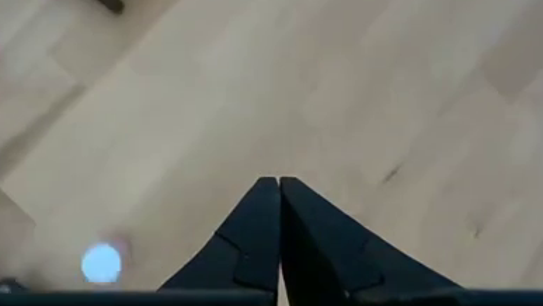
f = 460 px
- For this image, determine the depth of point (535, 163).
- about 16.7 inches
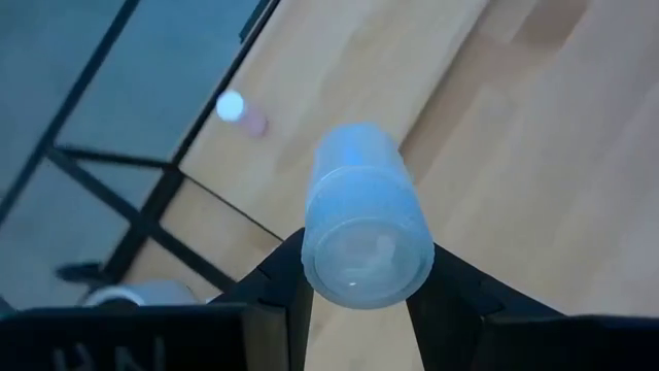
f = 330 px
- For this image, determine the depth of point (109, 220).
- about 57.0 inches
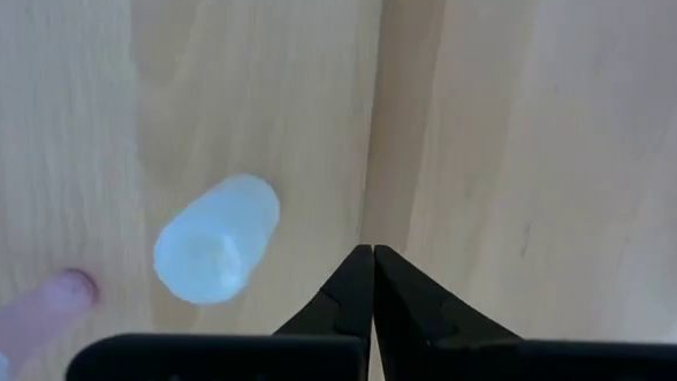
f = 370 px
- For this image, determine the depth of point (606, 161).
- about 8.6 inches
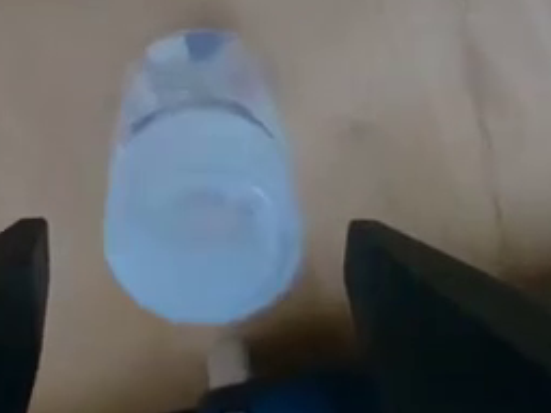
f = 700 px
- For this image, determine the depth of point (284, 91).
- about 6.5 inches
